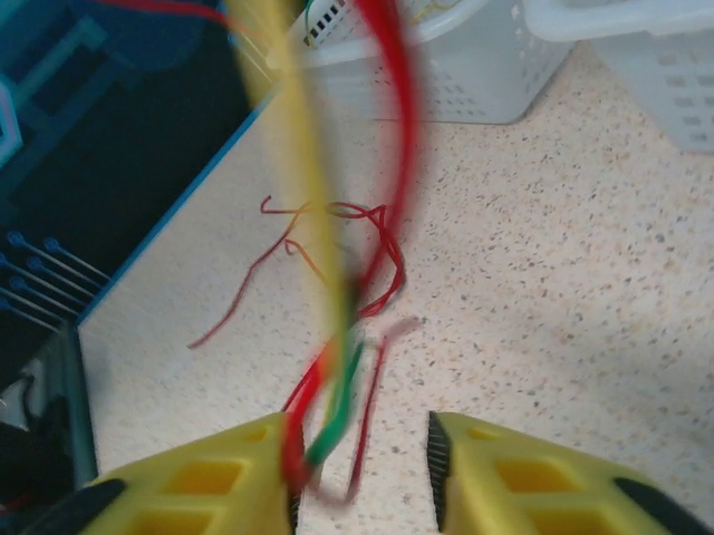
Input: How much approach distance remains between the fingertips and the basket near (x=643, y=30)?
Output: Approximately 88 millimetres
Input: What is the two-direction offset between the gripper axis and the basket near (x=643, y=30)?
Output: 88 millimetres right / 80 millimetres up
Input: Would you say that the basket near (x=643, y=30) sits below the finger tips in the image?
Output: No
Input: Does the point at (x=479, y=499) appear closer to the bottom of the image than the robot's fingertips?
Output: Yes
